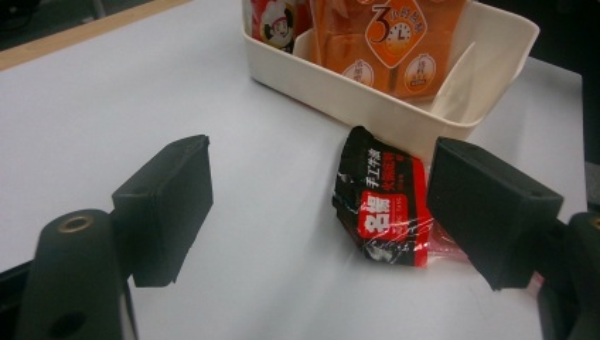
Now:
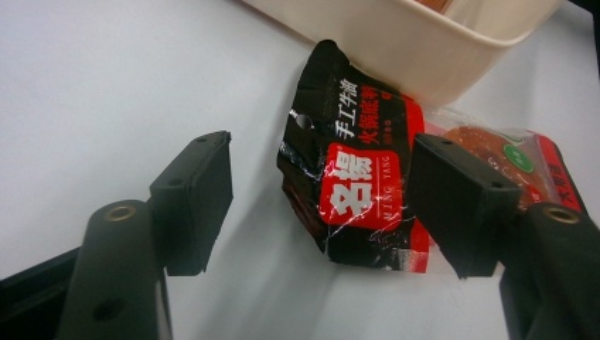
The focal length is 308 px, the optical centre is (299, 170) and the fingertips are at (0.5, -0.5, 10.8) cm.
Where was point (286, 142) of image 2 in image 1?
[336, 191]
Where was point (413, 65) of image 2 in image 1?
[416, 138]
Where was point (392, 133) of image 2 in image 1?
[403, 183]
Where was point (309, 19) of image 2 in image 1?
[346, 112]
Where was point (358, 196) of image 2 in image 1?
[381, 221]
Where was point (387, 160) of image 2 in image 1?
[399, 200]
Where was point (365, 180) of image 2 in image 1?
[385, 212]
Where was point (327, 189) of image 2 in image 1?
[362, 218]
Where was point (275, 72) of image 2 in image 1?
[326, 147]
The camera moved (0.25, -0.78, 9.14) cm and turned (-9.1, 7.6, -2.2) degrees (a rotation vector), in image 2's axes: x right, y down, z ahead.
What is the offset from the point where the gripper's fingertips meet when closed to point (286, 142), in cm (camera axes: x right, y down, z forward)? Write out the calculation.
In image 1: (336, 191)
Lens distortion: small
Without the rotation = (336, 191) rotated by (9.1, -7.6, 2.2) degrees = (295, 143)
Shift in x = 295 - 286 = 9 px, too small to triangulate
Depth by eye ~ 12.9 cm
Right of the camera = (x - centre x) * depth / focal length = (286 - 299) * 12.9 / 308 = -0.5 cm
Down from the camera = (y - centre y) * depth / focal length = (142 - 170) * 12.9 / 308 = -1.2 cm
Offset = (right, down, depth) - fingertips = (-0.5, -1.2, 12.9) - (0.5, -0.5, 10.8) = (-1.0, -0.7, 2.1) cm
Between the fingers? no
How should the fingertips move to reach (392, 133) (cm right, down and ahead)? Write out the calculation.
In image 1: (403, 183)
Lens distortion: small
Without the rotation = (403, 183) rotated by (9.1, -7.6, 2.2) degrees = (360, 137)
Shift in x = 360 - 392 = -32 px
Pixels from centre = 360 - 299 = 61 px
Depth = (focal length * move right - pixels from centre * move ahead) / shift = (308 * 0.25 - 61 * 9.14) / (-32) = (77 - 557.54) / (-32) = -480.54 / (-32) = 15.0 cm
Right of the camera = (x - centre x) * depth / focal length = (392 - 299) * 15.0 / 308 = 4.5 cm
Down from the camera = (y - centre y) * depth / focal length = (133 - 170) * 15.0 / 308 = -1.8 cm
Offset = (right, down, depth) - fingertips = (4.5, -1.8, 15.0) - (0.5, -0.5, 10.8) = (4.0, -1.3, 4.2) cm
Between the fingers? no
